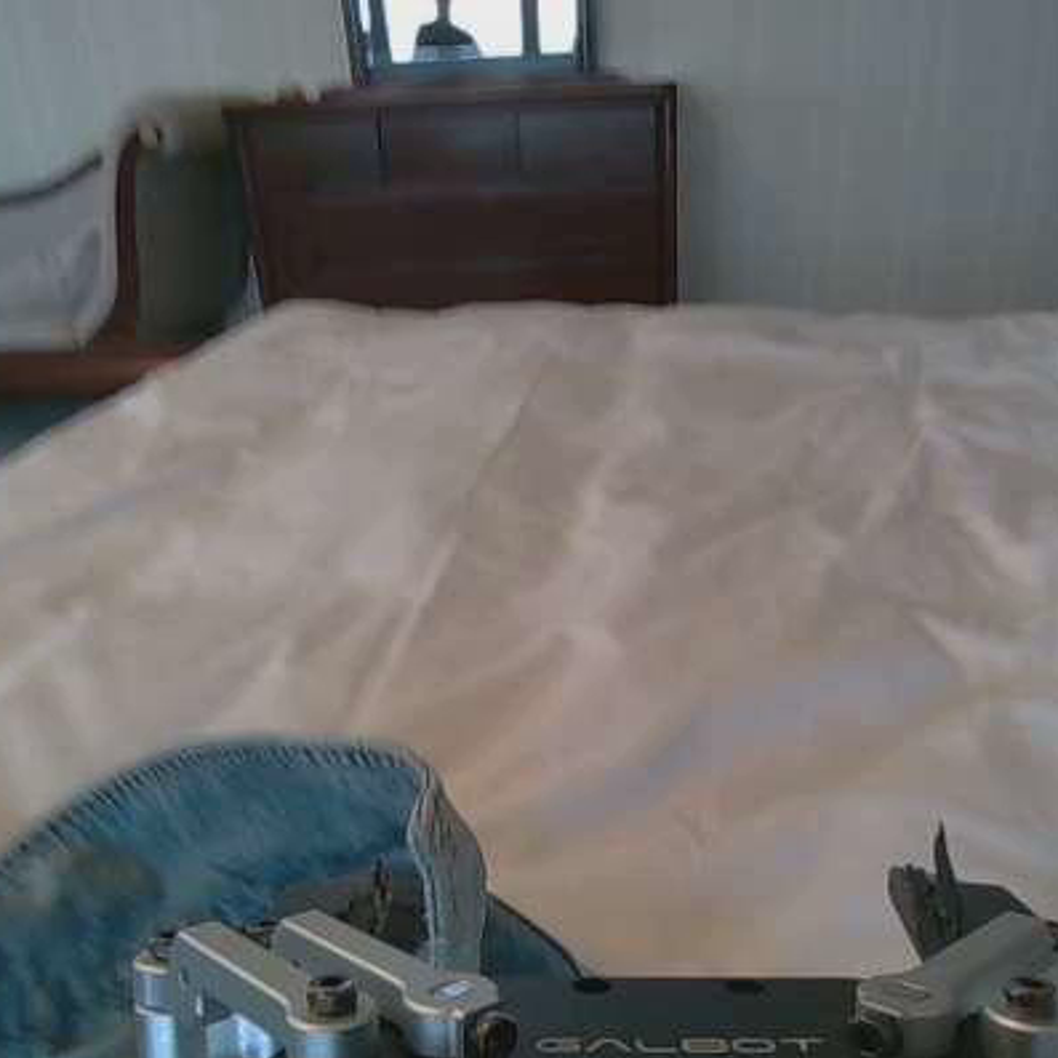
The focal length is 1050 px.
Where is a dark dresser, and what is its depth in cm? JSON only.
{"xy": [531, 187], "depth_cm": 269.8}
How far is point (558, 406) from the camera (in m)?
0.994
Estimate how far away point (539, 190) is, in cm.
270.0
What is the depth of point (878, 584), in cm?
64.4
